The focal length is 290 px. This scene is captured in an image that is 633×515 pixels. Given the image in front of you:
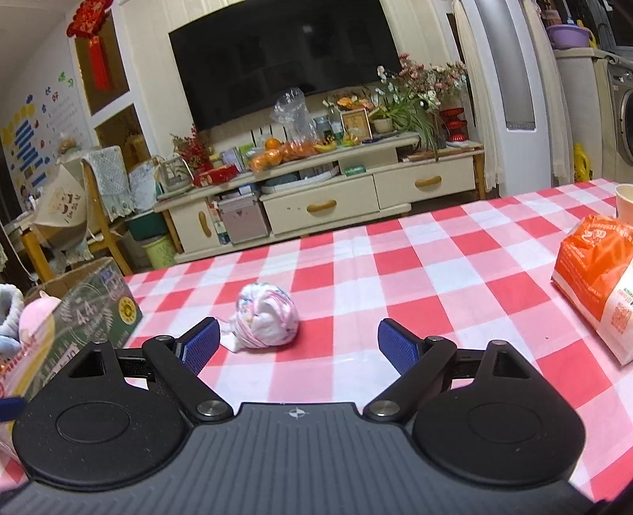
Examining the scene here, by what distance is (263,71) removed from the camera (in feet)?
3.944

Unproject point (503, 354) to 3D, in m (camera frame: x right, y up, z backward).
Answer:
(0.062, -0.032, -0.070)

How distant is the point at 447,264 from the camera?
274 mm

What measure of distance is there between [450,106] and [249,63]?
0.984m

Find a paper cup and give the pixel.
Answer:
[624,202]

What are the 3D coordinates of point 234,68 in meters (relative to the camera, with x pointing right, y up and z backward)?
(-0.319, 0.873, -1.202)

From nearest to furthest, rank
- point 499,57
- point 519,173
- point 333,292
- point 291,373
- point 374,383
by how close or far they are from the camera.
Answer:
1. point 374,383
2. point 291,373
3. point 333,292
4. point 499,57
5. point 519,173

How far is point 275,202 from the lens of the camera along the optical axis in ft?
4.043

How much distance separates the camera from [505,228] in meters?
0.292

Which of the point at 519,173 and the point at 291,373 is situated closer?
the point at 291,373

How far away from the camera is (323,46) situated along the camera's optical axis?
1126 mm

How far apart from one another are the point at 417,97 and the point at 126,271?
1.659 m

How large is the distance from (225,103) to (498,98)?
4.103ft

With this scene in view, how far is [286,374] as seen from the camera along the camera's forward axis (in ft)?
0.689

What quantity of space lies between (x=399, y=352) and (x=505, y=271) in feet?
0.667

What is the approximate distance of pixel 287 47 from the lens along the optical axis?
1.140 metres

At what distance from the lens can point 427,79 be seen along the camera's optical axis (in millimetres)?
1106

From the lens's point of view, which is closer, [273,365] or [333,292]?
[273,365]
